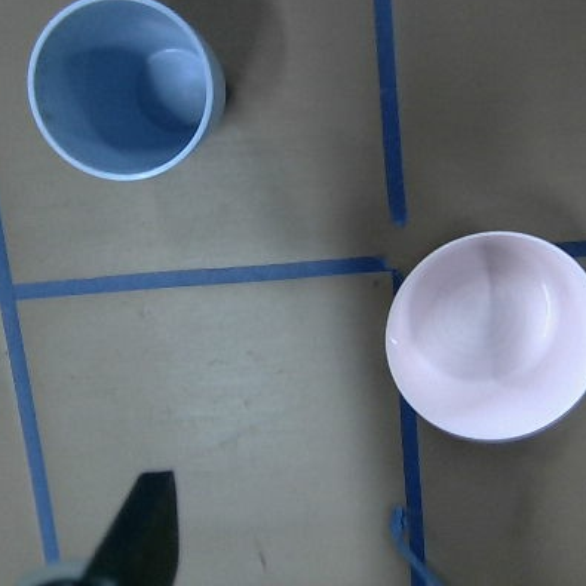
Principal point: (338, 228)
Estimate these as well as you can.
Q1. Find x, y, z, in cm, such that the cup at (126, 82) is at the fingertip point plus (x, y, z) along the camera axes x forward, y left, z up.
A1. (22.3, 13.0, 14.1)

